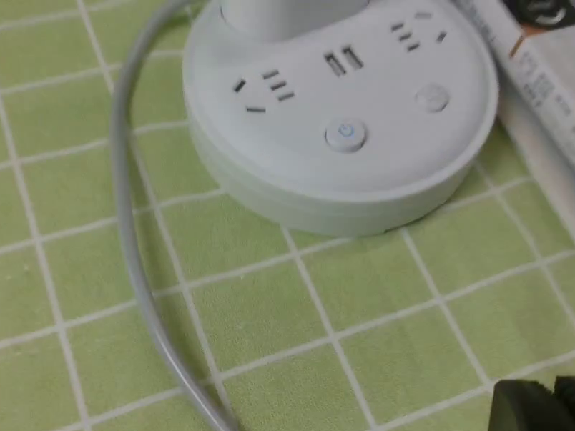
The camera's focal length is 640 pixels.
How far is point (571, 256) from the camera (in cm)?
28.3
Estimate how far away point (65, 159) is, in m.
0.291
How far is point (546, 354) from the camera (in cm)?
26.2
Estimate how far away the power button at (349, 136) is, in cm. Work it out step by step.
True size ~ 1.7 cm
Edges: (324, 136), (366, 136)
Apparent size = 366 - 324 = 42 px
Distance = focal length * true size / apparent size = 640 * 1.7 / 42 = 25.9 cm
